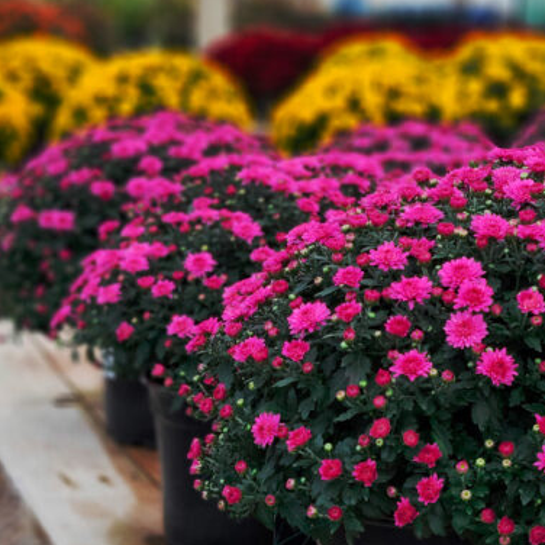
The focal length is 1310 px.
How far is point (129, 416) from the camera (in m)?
2.724
